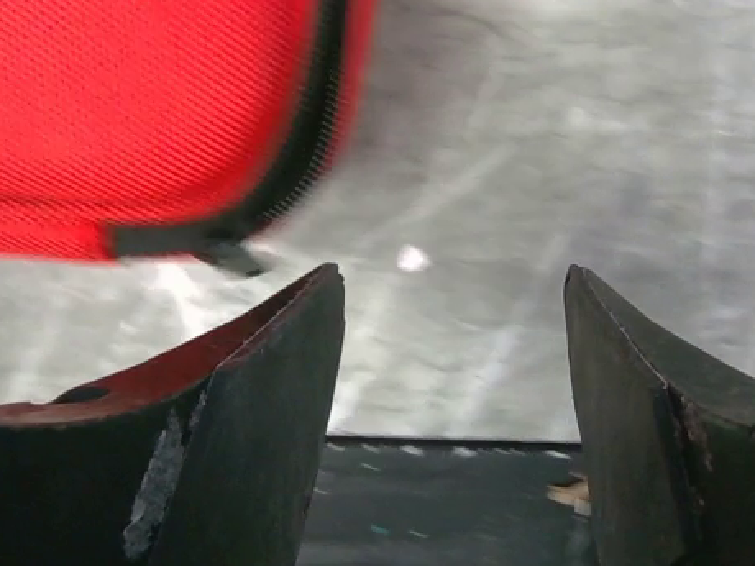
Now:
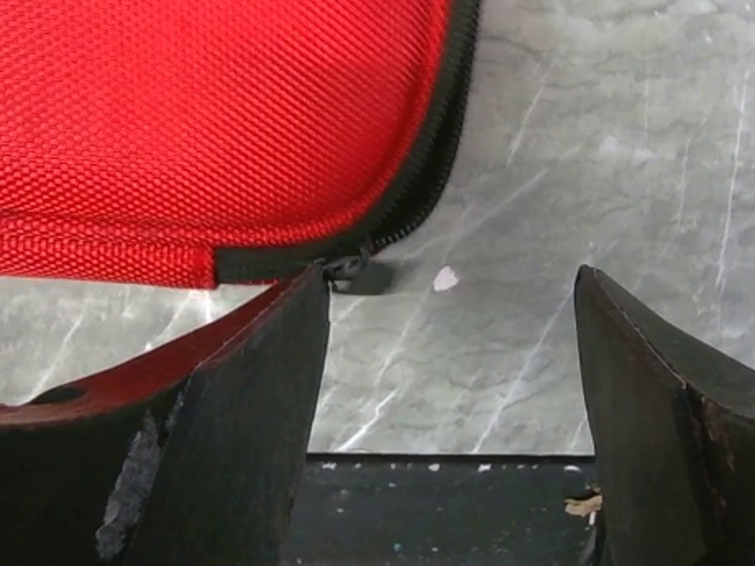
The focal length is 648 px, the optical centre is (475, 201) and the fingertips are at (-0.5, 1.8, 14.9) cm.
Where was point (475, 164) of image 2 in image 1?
[434, 142]
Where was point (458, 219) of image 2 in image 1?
[421, 197]
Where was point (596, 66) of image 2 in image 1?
[557, 36]
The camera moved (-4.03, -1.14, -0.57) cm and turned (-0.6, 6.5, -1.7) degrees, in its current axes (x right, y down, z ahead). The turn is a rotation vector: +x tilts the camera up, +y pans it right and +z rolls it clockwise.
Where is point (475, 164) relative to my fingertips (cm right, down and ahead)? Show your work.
In image 1: (434, 142)
Lens distortion: small
Without the rotation = (434, 142) rotated by (0.6, -6.5, 1.7) degrees = (361, 132)
Disparity in x = 361 - 475 = -114 px
Pixels from centre = 361 - 475 = -114 px
Depth = (focal length * move right - pixels from centre * move ahead) / disparity = (648 * (-4.03) - (-114) * (-0.57)) / (-114) = (-2611.44 - 64.98) / (-114) = -2676.42 / (-114) = 23.5 cm
Right of the camera = (x - centre x) * depth / focal length = (475 - 475) * 23.5 / 648 = 0.0 cm
Down from the camera = (y - centre y) * depth / focal length = (164 - 201) * 23.5 / 648 = -1.3 cm
From the fingertips = (right, down, depth) - fingertips = (0.0, -1.3, 23.5) - (-0.5, 1.8, 14.9) = (0.5, -3.1, 8.6) cm
Between the fingers? no
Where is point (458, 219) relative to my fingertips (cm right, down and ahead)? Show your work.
In image 1: (421, 197)
Lens distortion: small
Without the rotation = (421, 197) rotated by (0.6, -6.5, 1.7) degrees = (346, 187)
Disparity in x = 346 - 458 = -112 px
Pixels from centre = 346 - 475 = -129 px
Depth = (focal length * move right - pixels from centre * move ahead) / disparity = (648 * (-4.03) - (-129) * (-0.57)) / (-112) = (-2611.44 - 73.53) / (-112) = -2684.97 / (-112) = 24.0 cm
Right of the camera = (x - centre x) * depth / focal length = (458 - 475) * 24.0 / 648 = -0.6 cm
Down from the camera = (y - centre y) * depth / focal length = (219 - 201) * 24.0 / 648 = 0.7 cm
From the fingertips = (right, down, depth) - fingertips = (-0.6, 0.7, 24.0) - (-0.5, 1.8, 14.9) = (-0.1, -1.1, 9.1) cm
Between the fingers? no
